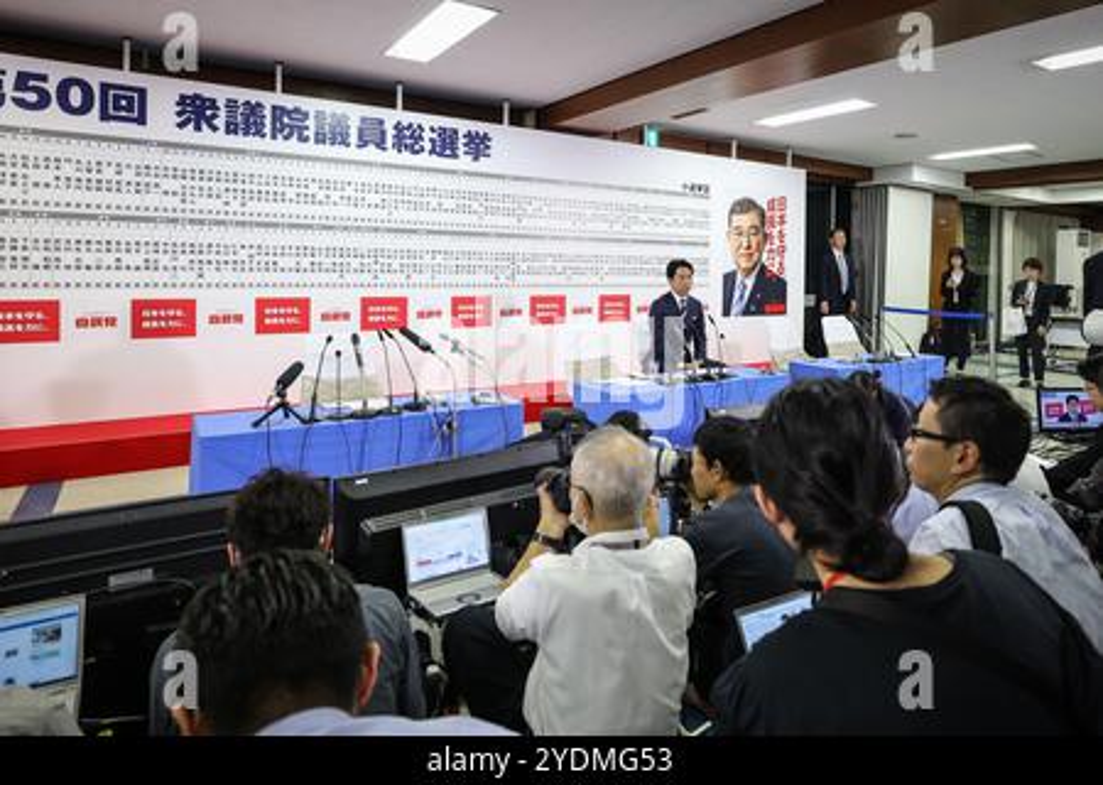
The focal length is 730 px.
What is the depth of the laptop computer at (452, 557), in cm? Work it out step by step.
Opposite edges: (418, 522), (442, 619)
Actual size across the line of sight ≈ 25.5 cm
Size in pixels = √((442 - 418)² + (619 - 522)²) = 100 px
Depth = focal length × actual size / size in pixels = 730 × 25.5 / 100 = 186.2 cm
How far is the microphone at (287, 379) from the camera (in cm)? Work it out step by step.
Opposite edges: (300, 360), (275, 395)
Actual size across the line of sight ≈ 21.4 cm
Size in pixels = √((300 - 275)² + (395 - 360)²) = 43 px
Depth = focal length × actual size / size in pixels = 730 × 21.4 / 43 = 363.3 cm
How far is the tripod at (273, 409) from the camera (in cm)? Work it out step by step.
Opposite edges: (251, 425), (308, 420)
Actual size across the line of sight ≈ 29.4 cm
Size in pixels = √((308 - 251)² + (425 - 420)²) = 57 px
Depth = focal length × actual size / size in pixels = 730 × 29.4 / 57 = 376.5 cm
